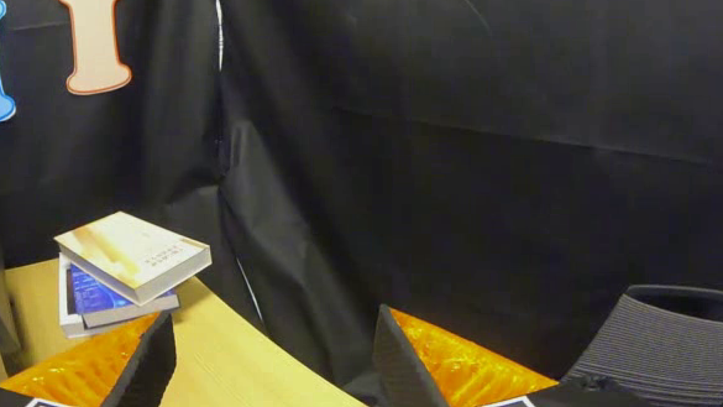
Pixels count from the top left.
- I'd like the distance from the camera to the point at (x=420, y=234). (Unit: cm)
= 71
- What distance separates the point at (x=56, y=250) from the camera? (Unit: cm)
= 72
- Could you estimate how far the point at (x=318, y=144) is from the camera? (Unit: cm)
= 77
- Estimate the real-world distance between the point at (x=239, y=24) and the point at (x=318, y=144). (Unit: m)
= 0.38
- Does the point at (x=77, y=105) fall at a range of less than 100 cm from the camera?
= yes
